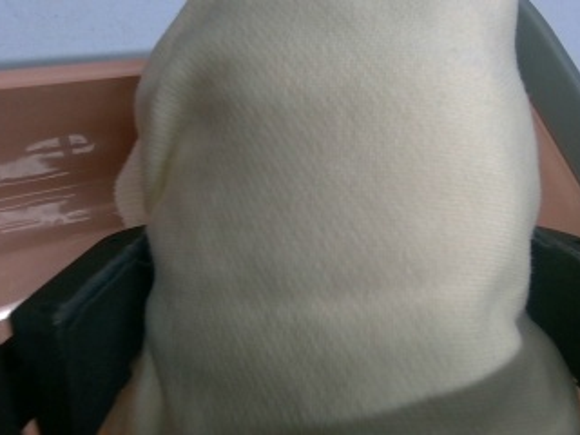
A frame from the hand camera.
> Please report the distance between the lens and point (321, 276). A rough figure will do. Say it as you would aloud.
Six centimetres.
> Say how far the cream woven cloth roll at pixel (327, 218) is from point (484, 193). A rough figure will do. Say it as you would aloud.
Three centimetres.
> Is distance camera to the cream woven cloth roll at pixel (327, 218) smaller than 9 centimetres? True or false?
True.
